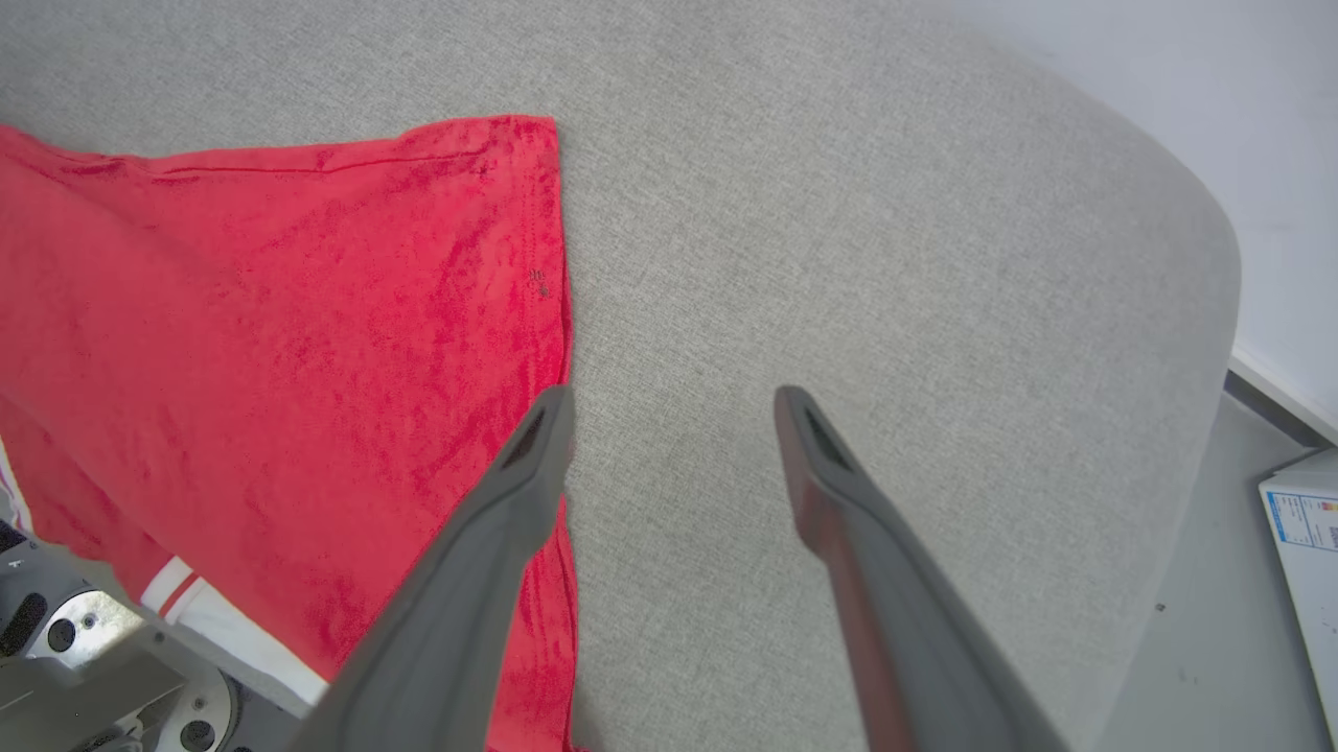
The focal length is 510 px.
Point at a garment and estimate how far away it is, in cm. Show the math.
Location: (285, 309)
Endpoints: (280, 148), (291, 653)
Size in pixels = √((291 − 280)² + (653 − 148)²) = 505 px
True size ≈ 22.6 cm
Depth = focal length × true size / size in pixels = 510 × 22.6 / 505 = 22.8 cm
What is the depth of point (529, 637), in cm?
22.3
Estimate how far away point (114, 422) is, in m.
0.209
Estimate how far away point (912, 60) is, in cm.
28.8
